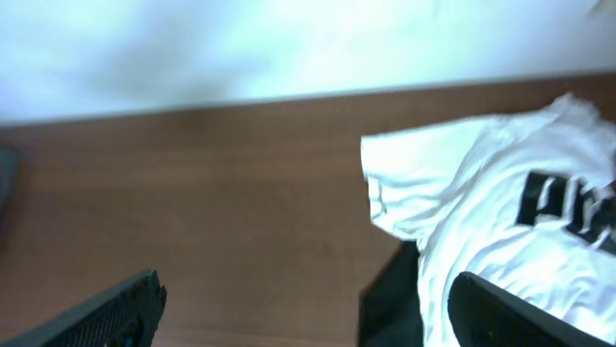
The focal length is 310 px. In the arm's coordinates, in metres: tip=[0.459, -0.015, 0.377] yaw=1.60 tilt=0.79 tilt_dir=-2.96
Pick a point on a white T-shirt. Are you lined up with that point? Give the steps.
White T-shirt: pixel (488, 183)
Spot straight below the gripper: (345, 287)
Gap right in the image ≈ 0.207 m
Gap up in the image ≈ 0.139 m
Image right, in the arm's axes = (cos(yaw), sin(yaw)) = (cos(1.60), sin(1.60)) = (-0.029, 1.000)
Image up, in the arm's axes = (-sin(yaw), cos(yaw)) = (-1.000, -0.029)
Move = gap right × image right + gap up × image up = 0.207 × (-0.029, 1.000) + 0.139 × (-1.000, -0.029) = (-0.145, 0.203) m
Goal = tip + move = (0.459, -0.015) + (-0.145, 0.203) = (0.314, 0.188) m
Distance to move = √((-0.145)² + 0.203²) = 0.249 m
Lined up (within 0.02 m)? 0.249 ≥ 0.02, so no
